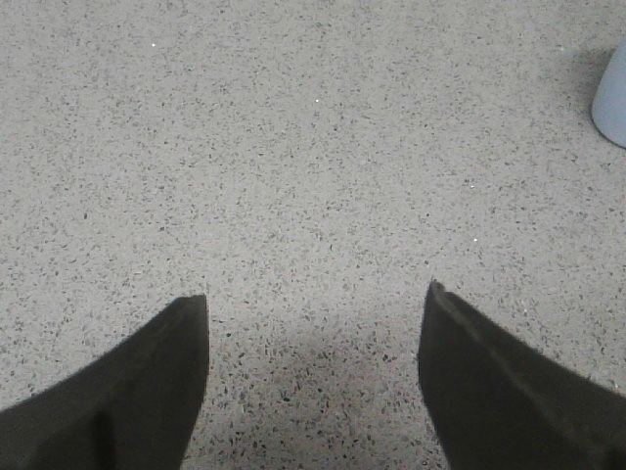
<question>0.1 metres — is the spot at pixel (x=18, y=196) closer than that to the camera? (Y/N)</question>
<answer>N</answer>
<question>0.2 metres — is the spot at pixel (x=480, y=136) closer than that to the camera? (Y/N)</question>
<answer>N</answer>
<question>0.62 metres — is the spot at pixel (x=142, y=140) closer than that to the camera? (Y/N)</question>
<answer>Y</answer>
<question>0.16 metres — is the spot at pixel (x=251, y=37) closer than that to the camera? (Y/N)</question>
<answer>N</answer>
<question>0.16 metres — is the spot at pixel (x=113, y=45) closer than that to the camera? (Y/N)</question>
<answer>N</answer>
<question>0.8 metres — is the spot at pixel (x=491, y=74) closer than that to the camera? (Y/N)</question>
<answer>Y</answer>
